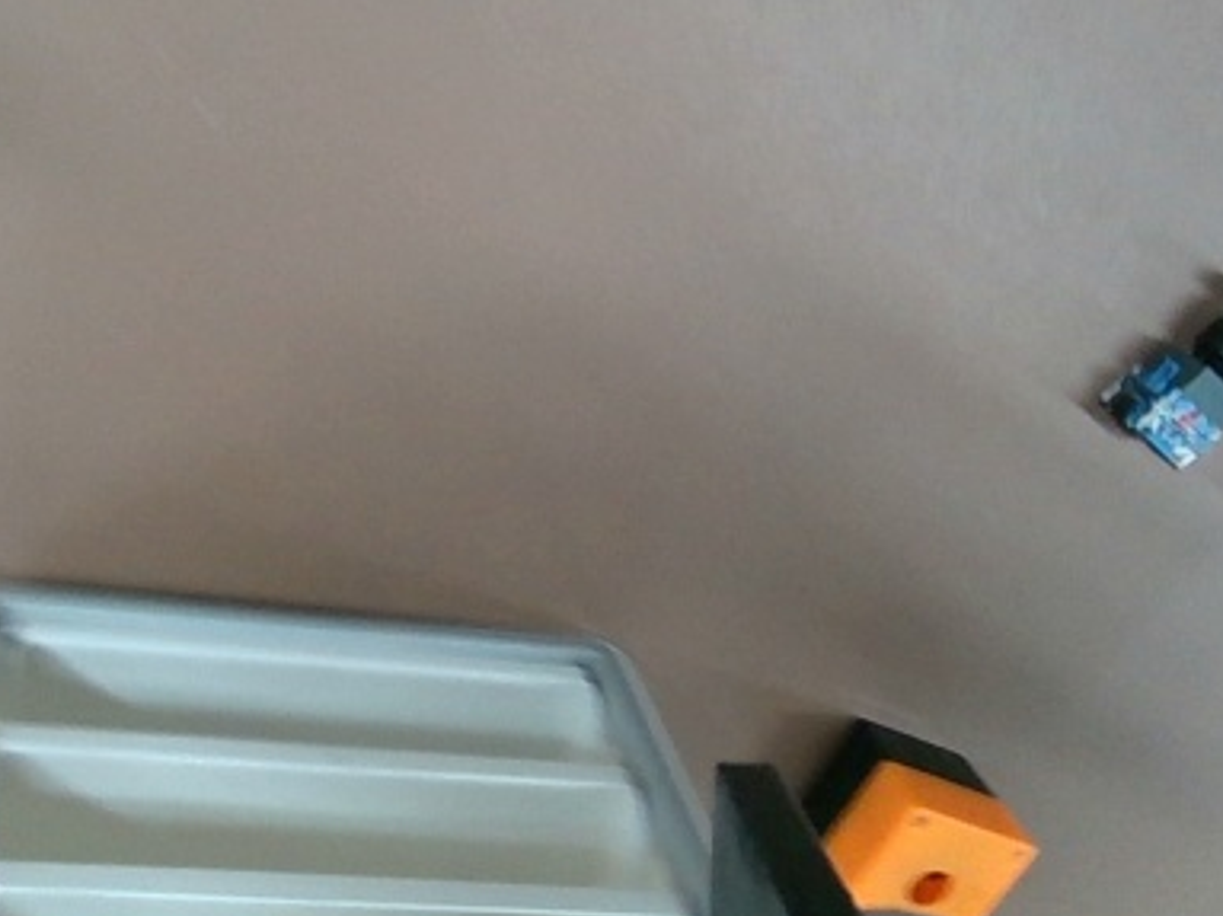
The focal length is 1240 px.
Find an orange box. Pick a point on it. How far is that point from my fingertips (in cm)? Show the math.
Where the fingertips would meet: pixel (350, 832), depth ≈ 16.4 cm
Orange box: pixel (924, 844), depth ≈ 55.6 cm
Ahead = object depth − fingertip depth = 55.6 − 16.4 = 39.2 cm
Right of the fingertips ≈ 23.5 cm
Down from the fingertips ≈ 15.5 cm
Distance = √(ahead² + right² + down²) = √(39.2² + 23.5² + 15.5²) = 48.3 cm
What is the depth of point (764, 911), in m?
0.12
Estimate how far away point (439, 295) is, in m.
0.50
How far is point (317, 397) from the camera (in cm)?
51.1
